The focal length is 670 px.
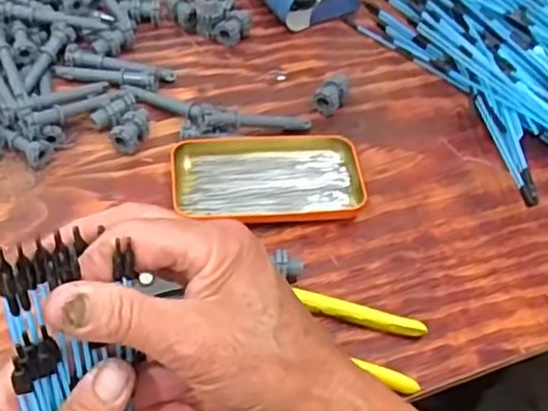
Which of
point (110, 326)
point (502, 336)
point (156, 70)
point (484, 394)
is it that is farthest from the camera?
point (484, 394)

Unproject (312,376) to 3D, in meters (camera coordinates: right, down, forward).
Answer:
(0.016, 0.069, 0.270)

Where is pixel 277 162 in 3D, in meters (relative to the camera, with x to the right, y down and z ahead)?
(0.002, -0.035, 0.547)

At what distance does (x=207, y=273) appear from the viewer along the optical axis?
274 millimetres

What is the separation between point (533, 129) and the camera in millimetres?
578

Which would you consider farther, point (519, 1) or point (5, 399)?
point (519, 1)

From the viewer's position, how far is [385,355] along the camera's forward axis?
17.80 inches

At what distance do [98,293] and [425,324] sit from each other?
270 mm

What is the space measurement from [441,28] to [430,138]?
11.2 centimetres

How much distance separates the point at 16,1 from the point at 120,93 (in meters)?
0.139

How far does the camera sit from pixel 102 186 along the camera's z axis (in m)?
0.522

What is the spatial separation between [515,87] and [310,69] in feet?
0.587

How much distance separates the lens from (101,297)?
0.881 feet

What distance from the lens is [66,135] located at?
1.811ft

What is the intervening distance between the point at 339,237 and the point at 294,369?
0.822 ft

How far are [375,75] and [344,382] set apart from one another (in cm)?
41.6

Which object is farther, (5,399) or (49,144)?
(49,144)

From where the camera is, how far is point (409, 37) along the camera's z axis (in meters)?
0.660

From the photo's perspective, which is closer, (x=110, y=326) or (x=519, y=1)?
(x=110, y=326)

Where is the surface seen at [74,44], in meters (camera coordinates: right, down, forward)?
(-0.178, -0.143, 0.596)

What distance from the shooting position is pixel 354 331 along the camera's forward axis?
0.461 metres

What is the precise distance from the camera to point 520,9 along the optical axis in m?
0.622

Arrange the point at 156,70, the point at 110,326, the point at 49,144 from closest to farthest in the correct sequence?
the point at 110,326 → the point at 49,144 → the point at 156,70
